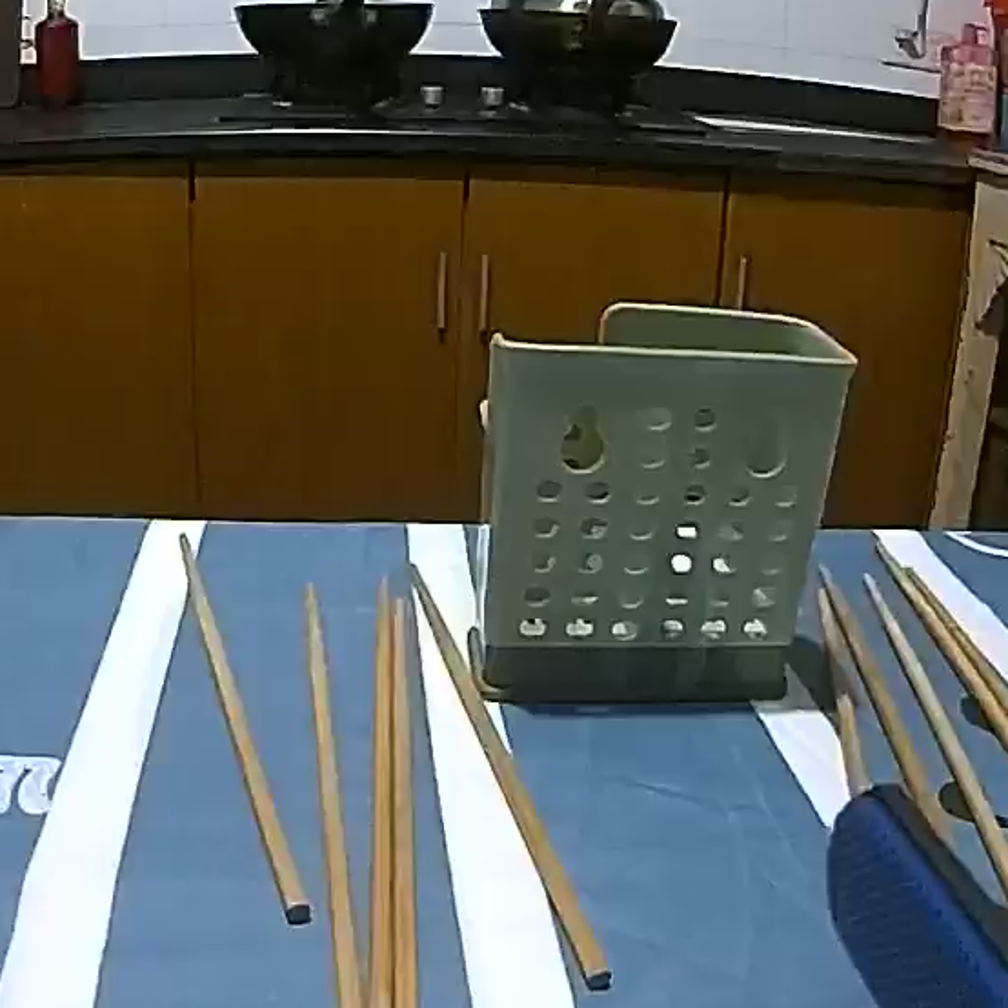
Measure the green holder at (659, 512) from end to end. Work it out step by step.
Physical size ≈ 15.9 cm
Endpoints: (654, 705), (673, 307)
Apparent size = sqrt((673 - 654)^2 + (705 - 307)^2) = 398 px
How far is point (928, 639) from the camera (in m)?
0.474
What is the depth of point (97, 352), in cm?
157.1
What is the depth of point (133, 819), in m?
0.353
